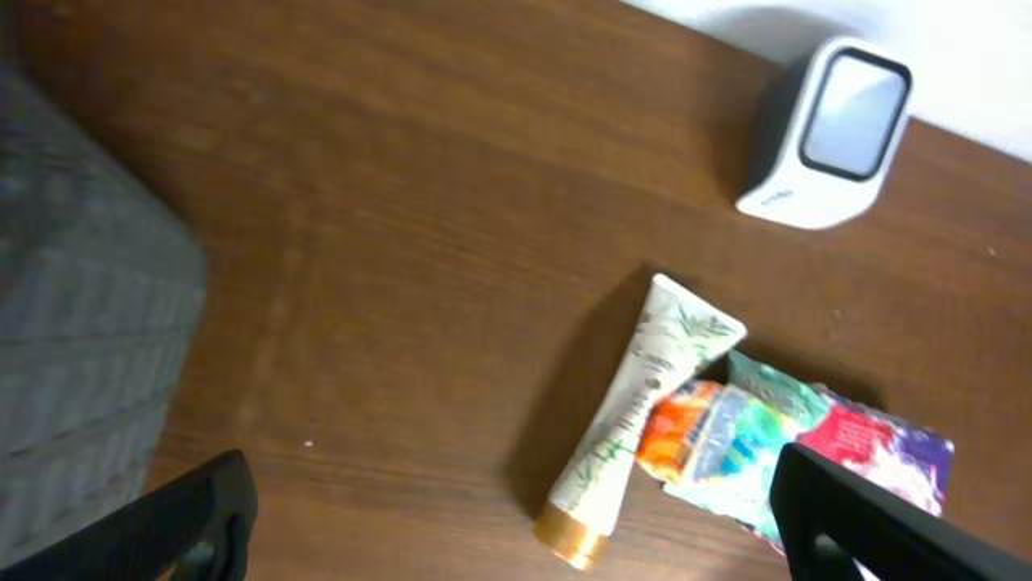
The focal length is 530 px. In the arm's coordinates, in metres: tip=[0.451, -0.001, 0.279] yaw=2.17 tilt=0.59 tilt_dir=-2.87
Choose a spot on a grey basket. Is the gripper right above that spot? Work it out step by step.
Grey basket: at (102, 257)
Going straight down, the gripper lands at: (428, 377)
Gap right in the image ≈ -0.124 m
Gap up in the image ≈ 0.053 m
Image right, in the arm's axes = (cos(yaw), sin(yaw)) = (cos(2.17), sin(2.17)) = (-0.564, 0.826)
Image up, in the arm's axes = (-sin(yaw), cos(yaw)) = (-0.826, -0.564)
Move = gap right · image right + gap up · image up = -0.124 · (-0.564, 0.826) + 0.053 · (-0.826, -0.564) = (0.026, -0.132) m
Goal = tip + move = (0.451, -0.001) + (0.026, -0.132) = (0.477, -0.133) m
Length of the move = √(0.026² + (-0.132)²) = 0.135 m
Lined up (within 0.02 m)? 0.135 ≥ 0.02, so no
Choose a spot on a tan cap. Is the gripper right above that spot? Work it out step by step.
Tan cap: at (565, 533)
Going straight down, the gripper lands at: (428, 377)
Gap right in the image ≈ 0.092 m
Gap up in the image ≈ -0.103 m
Image right, in the arm's axes = (cos(yaw), sin(yaw)) = (cos(2.17), sin(2.17)) = (-0.564, 0.826)
Image up, in the arm's axes = (-sin(yaw), cos(yaw)) = (-0.826, -0.564)
Move = gap right · image right + gap up · image up = 0.092 · (-0.564, 0.826) + (-0.103) · (-0.826, -0.564) = (0.033, 0.134) m
Goal = tip + move = (0.451, -0.001) + (0.033, 0.134) = (0.484, 0.133) m
Length of the move = √(0.033² + 0.134²) = 0.138 m
Lined up (within 0.02 m)? 0.138 ≥ 0.02, so no
